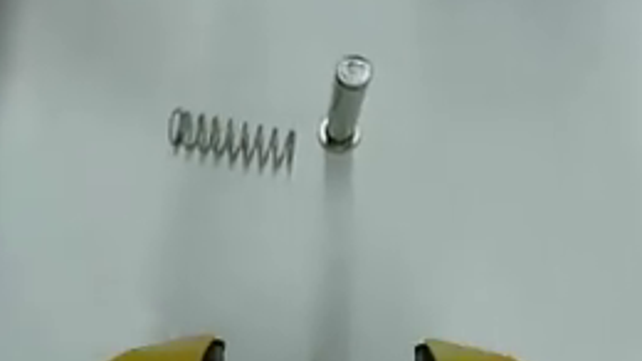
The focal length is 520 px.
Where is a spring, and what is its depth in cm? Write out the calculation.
Pixel: (203, 134)
Edges: (170, 128), (293, 151)
Size in pixels = √((293 − 170)² + (151 − 128)²) = 125 px
True size ≈ 5.4 cm
Depth = focal length × true size / size in pixels = 520 × 5.4 / 125 = 22.5 cm
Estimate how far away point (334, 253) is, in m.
0.202
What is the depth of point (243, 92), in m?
0.227
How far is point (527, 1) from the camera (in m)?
0.254
